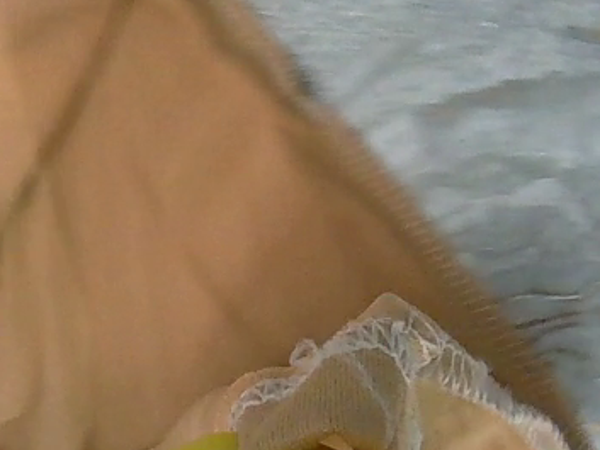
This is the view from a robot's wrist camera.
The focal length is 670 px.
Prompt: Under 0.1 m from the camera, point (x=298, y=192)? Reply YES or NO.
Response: NO

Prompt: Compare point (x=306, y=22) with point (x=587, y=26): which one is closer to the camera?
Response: point (x=587, y=26)

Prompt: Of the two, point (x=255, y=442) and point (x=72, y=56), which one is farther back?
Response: point (x=72, y=56)

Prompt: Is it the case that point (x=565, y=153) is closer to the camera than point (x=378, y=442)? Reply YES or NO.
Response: NO

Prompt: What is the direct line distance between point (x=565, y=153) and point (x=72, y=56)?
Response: 0.173 m

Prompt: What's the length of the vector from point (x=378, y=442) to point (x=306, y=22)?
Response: 0.144 m

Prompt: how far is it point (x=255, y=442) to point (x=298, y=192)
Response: 0.135 m

